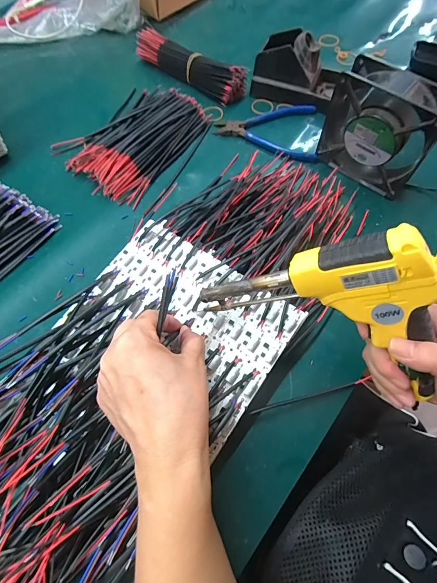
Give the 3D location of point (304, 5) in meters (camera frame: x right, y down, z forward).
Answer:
(0.176, -0.586, 0.653)

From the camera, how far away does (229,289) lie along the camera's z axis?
26.0cm

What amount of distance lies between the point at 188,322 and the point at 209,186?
20.4 centimetres

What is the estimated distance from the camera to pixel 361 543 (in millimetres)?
264

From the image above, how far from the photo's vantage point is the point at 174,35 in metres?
0.576

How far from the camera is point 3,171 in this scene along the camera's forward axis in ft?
1.439

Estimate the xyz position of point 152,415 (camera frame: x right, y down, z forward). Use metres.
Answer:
(-0.041, 0.077, 0.199)

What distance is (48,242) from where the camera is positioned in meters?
0.383

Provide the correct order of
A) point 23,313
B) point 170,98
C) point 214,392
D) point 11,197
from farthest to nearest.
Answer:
point 170,98 > point 11,197 > point 23,313 > point 214,392

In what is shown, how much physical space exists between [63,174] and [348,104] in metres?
0.371

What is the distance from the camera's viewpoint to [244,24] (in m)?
0.604

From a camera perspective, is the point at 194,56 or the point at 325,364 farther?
the point at 194,56

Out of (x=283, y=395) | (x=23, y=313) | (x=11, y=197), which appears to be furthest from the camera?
(x=11, y=197)

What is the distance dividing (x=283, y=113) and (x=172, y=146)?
0.175m

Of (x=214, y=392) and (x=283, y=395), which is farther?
(x=283, y=395)

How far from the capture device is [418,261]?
7.22 inches

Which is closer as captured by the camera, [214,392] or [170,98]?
[214,392]

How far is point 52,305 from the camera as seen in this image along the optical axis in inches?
13.75

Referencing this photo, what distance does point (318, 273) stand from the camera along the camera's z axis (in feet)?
0.690

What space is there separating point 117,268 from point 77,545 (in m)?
0.234

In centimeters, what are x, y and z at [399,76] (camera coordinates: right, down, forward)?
(18.4, -21.9, 32.4)

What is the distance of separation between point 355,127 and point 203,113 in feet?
0.731

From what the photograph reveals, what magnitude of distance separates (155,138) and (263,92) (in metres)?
0.189
